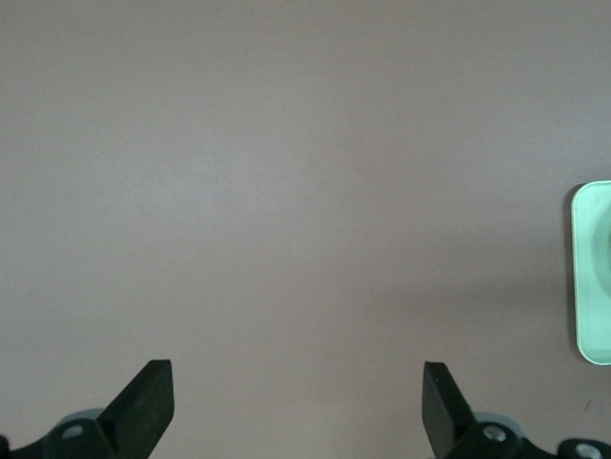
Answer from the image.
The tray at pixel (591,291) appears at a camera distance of 24 in.
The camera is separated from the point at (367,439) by 25 in.
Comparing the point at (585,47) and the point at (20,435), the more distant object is the point at (20,435).
